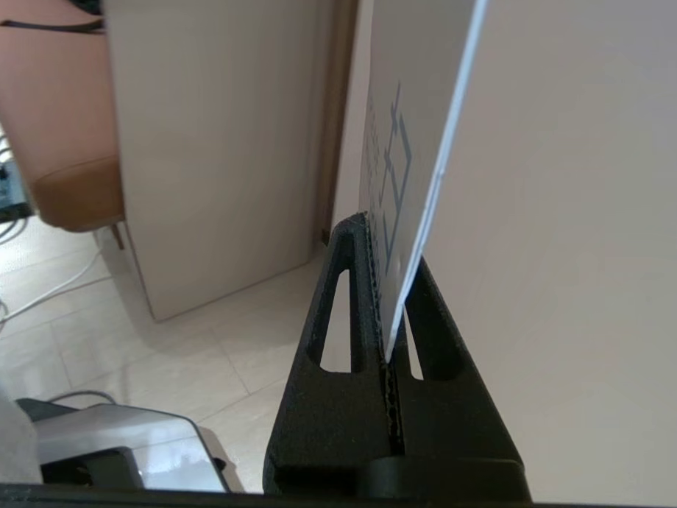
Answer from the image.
Need depth of the surface at (x=554, y=361) from the camera. No need to be exact. Spell it out.
five hundred twenty-one millimetres
Need depth of the surface at (x=305, y=154) from the camera. No need to be exact. Spell it out.
one thousand two millimetres
Need depth of the surface at (x=33, y=308) from the camera. No need to be exact. Spell it out.
one thousand seventy-eight millimetres
